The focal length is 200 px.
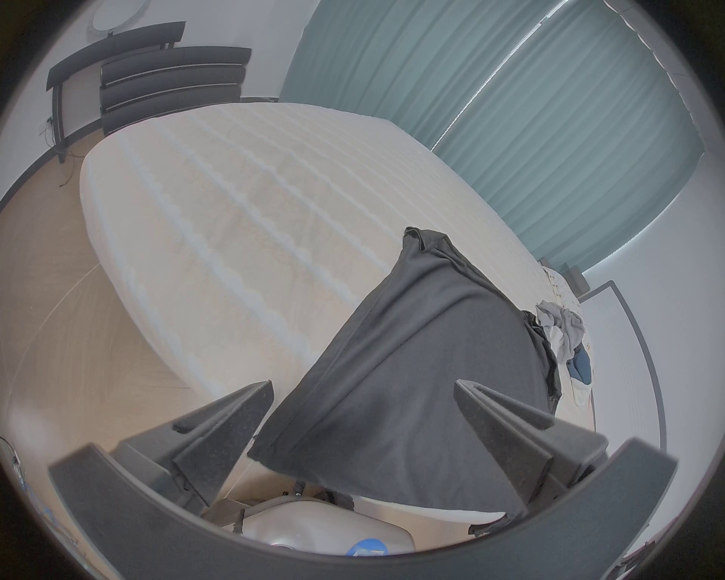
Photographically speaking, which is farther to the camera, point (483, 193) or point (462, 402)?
point (483, 193)

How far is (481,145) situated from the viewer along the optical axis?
42.56 inches

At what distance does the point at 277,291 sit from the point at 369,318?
96 millimetres

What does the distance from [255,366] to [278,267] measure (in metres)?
0.097

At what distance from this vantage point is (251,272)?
0.172 metres

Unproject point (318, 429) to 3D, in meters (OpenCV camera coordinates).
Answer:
(-0.034, 0.111, 0.132)

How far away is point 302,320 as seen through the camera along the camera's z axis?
0.575ft

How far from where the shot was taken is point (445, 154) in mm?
1251

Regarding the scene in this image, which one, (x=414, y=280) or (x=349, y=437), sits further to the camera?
(x=414, y=280)

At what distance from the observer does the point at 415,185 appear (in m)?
0.494

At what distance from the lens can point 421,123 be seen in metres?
1.174

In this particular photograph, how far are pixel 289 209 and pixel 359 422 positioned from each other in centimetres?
25.0

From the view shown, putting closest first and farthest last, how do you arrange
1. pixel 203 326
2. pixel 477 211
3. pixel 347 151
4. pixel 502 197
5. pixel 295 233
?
1. pixel 203 326
2. pixel 295 233
3. pixel 347 151
4. pixel 477 211
5. pixel 502 197

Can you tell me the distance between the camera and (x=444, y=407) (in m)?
0.191

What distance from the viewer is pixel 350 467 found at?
0.418ft

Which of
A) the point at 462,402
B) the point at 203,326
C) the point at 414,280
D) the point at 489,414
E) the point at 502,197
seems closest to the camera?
the point at 489,414

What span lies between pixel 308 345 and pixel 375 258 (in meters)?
0.149

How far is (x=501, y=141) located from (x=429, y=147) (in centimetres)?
54.7

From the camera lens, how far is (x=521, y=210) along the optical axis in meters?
1.204

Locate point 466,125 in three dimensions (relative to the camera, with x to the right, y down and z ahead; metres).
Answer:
(0.758, -1.180, 1.037)

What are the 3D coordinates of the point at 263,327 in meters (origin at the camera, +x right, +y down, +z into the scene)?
(-0.084, 0.032, 0.155)

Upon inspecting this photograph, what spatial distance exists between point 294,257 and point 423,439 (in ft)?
0.762

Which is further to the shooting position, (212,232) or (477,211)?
(477,211)
